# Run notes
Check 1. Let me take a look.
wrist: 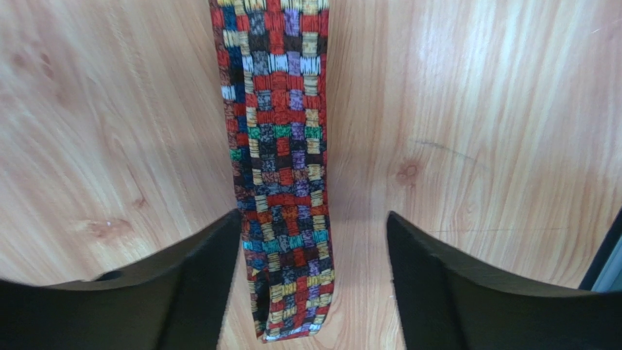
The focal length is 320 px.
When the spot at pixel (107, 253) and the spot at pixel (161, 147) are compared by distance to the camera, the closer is the spot at pixel (161, 147).
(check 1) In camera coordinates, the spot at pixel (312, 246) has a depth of 14.0 cm.
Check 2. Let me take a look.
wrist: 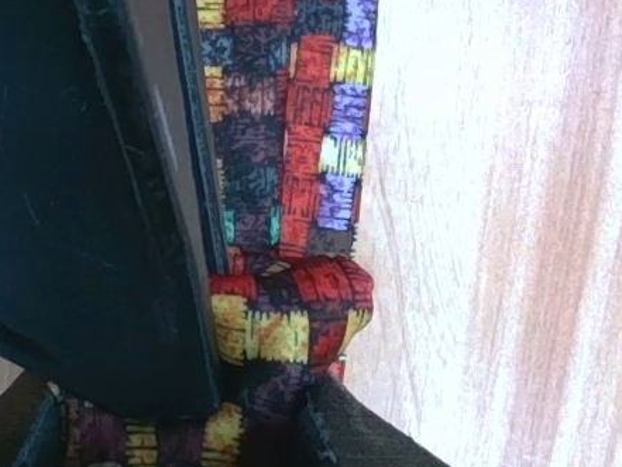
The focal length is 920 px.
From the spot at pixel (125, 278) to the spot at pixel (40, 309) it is 1.1 cm.
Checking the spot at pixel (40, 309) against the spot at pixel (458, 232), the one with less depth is the spot at pixel (40, 309).
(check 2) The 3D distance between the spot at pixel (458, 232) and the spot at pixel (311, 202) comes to 4.2 cm.
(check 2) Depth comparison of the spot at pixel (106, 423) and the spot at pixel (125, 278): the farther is the spot at pixel (106, 423).
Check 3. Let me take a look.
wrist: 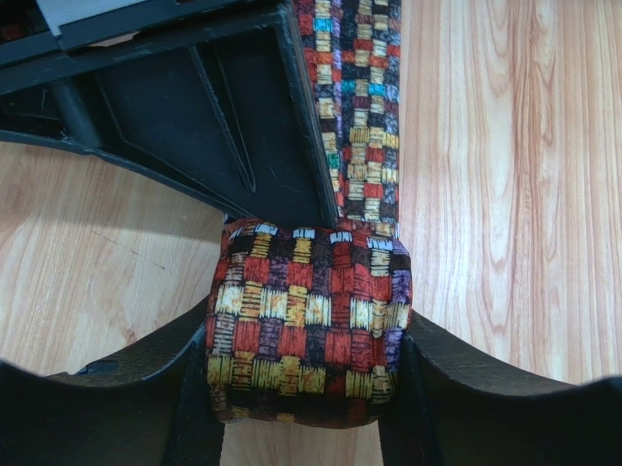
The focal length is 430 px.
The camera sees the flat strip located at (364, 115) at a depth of 16.6 cm.
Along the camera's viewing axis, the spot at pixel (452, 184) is 17.5 cm out.
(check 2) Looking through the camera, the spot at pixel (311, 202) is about 12.5 cm away.
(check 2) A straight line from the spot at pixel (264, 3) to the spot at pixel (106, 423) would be 6.1 cm long.
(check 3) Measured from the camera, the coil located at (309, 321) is 10.5 cm away.
